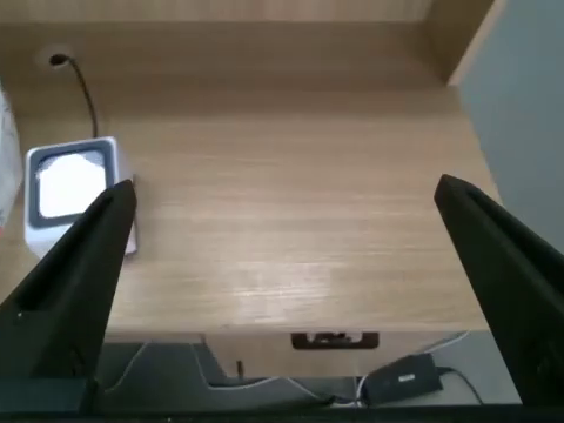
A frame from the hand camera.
What distance separates pixel x=118, y=316 from the camera, in cm?
37.7

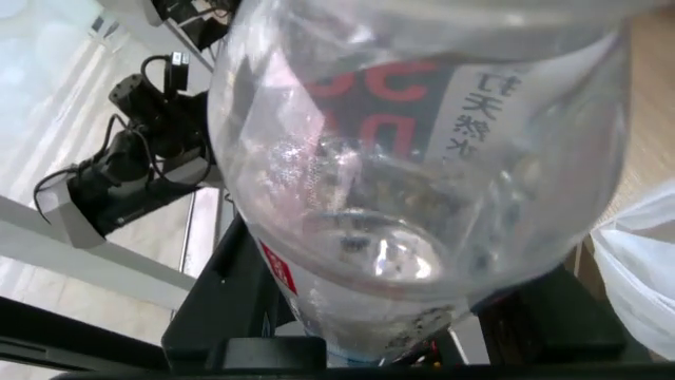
What distance separates pixel x=635, y=232 from the camera, in cm?
38.4

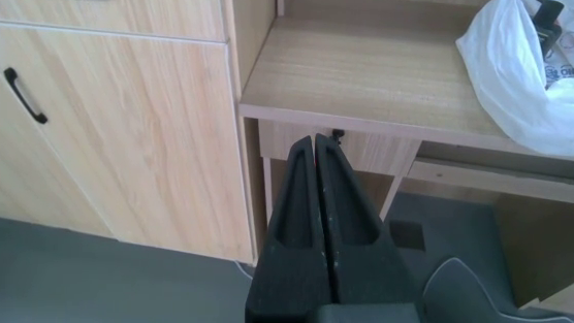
What distance separates pixel x=13, y=255 from the camera, in cm?
100.7

